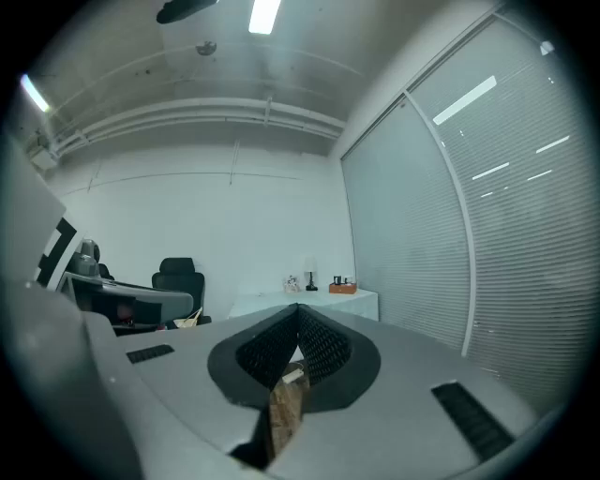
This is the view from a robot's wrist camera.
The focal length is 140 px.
[request] Checking: how far is the surface at (280,203) from my camera right now, in centimeters?
[reply] 164
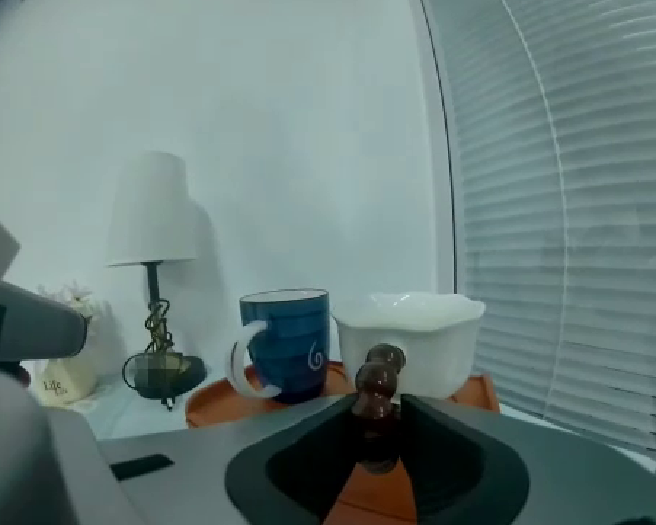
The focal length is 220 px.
[request] Checking: how far is the blue cup at (288,343) from my camera right now, in centimeters?
[reply] 16
